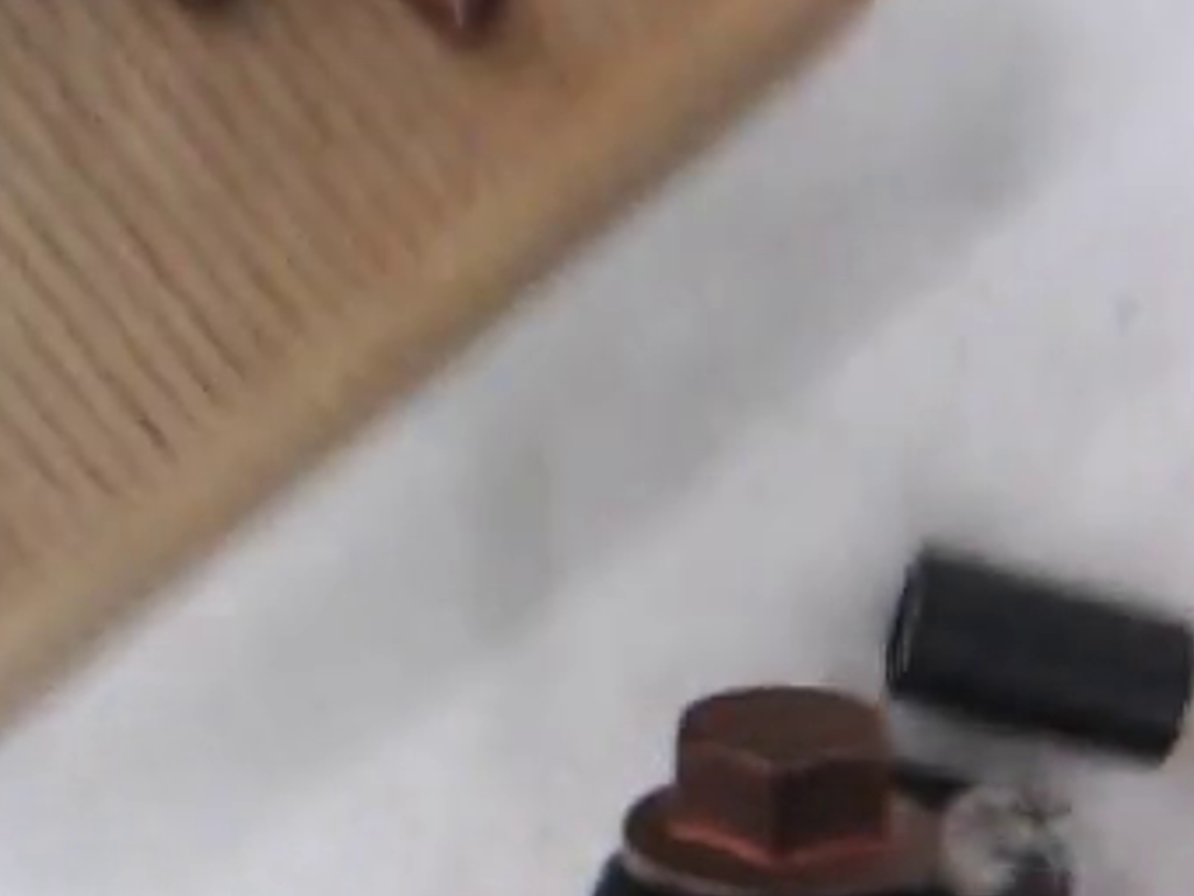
Prompt: Can you estimate how wide the black cylindrical sleeves actually is?
Response: 2.2cm

Prompt: Estimate the actual length of the black cylindrical sleeves.
[A] 5.8cm
[B] 2.6cm
[C] 3.9cm
Response: [C]

Prompt: In terms of depth, which comes first from the camera: the rusty hex-head steel bolt or the black cylindrical sleeves?
[A] the rusty hex-head steel bolt
[B] the black cylindrical sleeves
Response: [A]

